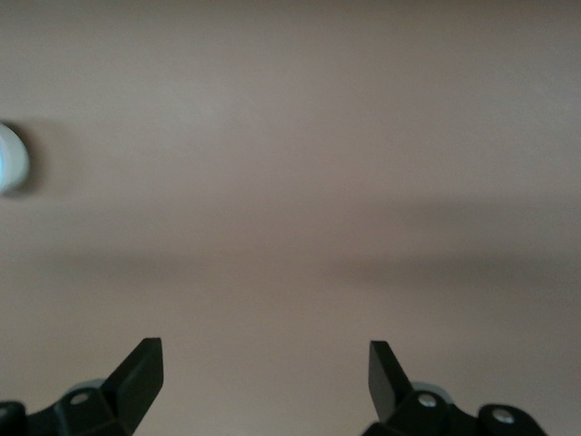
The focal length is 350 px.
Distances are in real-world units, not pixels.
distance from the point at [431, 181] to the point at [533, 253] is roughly 17 centimetres
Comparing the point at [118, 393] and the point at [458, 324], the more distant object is the point at [458, 324].
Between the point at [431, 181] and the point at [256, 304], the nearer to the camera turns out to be the point at [431, 181].
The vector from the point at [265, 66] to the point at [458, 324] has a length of 45 centimetres.
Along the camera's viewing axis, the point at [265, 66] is 46 centimetres out.
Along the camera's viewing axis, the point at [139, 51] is 48 centimetres out.
